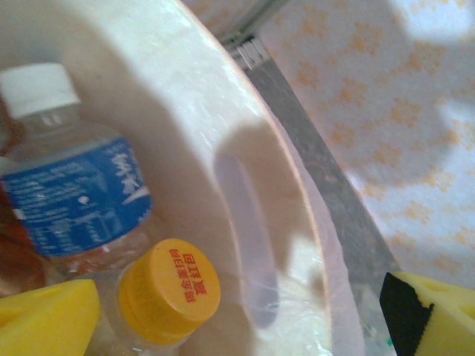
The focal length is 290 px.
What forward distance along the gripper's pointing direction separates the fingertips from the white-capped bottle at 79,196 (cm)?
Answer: About 5.4 centimeters.
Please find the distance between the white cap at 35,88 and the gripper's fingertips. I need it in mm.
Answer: 136 millimeters away.
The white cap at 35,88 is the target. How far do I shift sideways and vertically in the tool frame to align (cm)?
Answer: It's 10.0 centimeters to the left and 5.0 centimeters up in the gripper's frame.
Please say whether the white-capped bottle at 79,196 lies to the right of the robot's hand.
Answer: no
